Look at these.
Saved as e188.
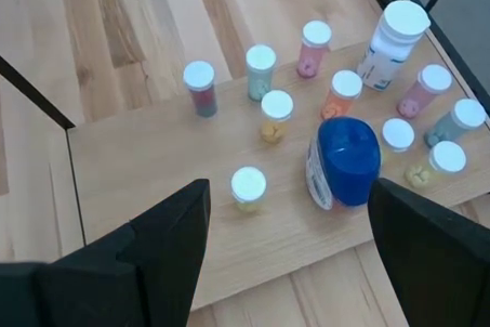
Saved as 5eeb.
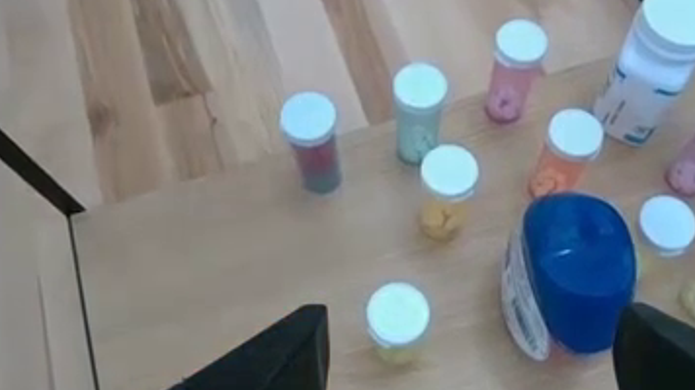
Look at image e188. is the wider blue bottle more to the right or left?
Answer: right
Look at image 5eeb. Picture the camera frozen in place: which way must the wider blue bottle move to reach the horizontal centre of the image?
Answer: left
